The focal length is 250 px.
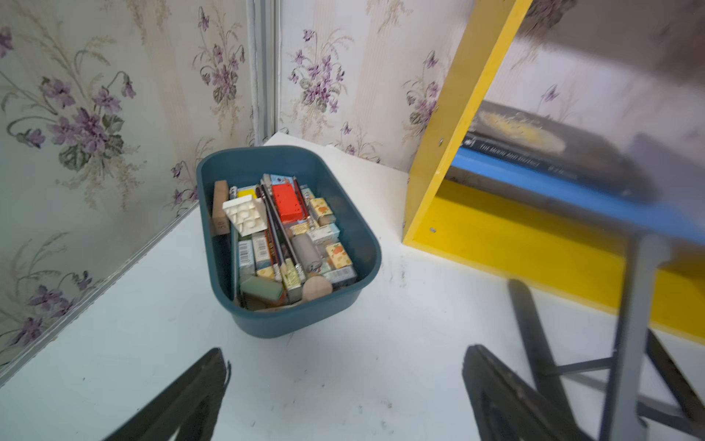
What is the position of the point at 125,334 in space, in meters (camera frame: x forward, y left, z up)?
(0.220, 0.199, -0.098)

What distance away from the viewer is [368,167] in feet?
1.659

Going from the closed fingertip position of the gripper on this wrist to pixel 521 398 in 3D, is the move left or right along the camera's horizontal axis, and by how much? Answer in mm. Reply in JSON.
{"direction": "right", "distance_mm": 47}

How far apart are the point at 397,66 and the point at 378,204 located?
0.805 feet

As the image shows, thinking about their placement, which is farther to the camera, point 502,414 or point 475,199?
point 475,199

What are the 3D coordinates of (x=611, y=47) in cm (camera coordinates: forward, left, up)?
(37.5, -40.1, 24.3)

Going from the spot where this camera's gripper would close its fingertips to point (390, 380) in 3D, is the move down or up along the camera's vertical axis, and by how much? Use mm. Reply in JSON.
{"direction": "down", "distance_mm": 94}

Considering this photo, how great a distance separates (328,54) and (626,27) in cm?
46.2

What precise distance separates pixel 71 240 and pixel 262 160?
0.220 m

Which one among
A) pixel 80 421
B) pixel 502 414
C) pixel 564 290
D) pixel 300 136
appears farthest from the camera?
pixel 300 136

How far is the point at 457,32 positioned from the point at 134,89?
0.469m

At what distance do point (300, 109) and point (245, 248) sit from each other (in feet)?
1.186

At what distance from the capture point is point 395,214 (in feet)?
1.363

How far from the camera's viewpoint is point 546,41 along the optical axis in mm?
390

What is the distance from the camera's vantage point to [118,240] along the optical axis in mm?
306

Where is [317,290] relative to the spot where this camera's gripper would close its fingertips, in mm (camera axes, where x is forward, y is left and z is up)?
(143, 30, -15)

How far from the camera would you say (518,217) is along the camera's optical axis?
0.460 metres

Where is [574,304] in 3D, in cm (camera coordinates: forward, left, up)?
(35.0, -32.1, -11.6)

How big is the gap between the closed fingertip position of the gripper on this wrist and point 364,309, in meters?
0.193

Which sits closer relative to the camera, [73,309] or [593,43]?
[73,309]

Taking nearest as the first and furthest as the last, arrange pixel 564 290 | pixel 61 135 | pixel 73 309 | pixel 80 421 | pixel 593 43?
pixel 80 421, pixel 61 135, pixel 73 309, pixel 564 290, pixel 593 43

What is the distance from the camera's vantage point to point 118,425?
0.594 feet

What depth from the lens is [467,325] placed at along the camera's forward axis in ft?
0.957

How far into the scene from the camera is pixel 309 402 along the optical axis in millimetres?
211

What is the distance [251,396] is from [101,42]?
342 millimetres

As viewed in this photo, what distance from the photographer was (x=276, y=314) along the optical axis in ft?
0.629

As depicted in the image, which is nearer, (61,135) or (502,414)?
(502,414)
